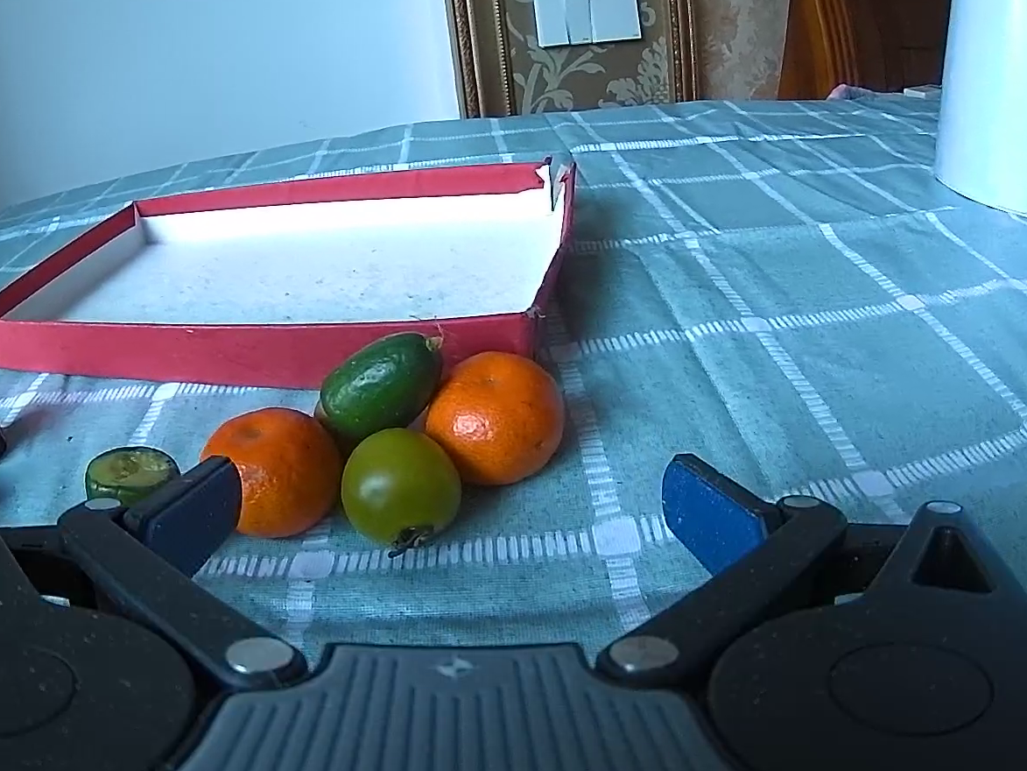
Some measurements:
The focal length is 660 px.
Measuring x from the photo's centre, increasing to the right, is the green cane stub's horizontal error positive or negative? negative
Would the horizontal pixel coordinate of the centre be larger than that of the green cane stub? yes
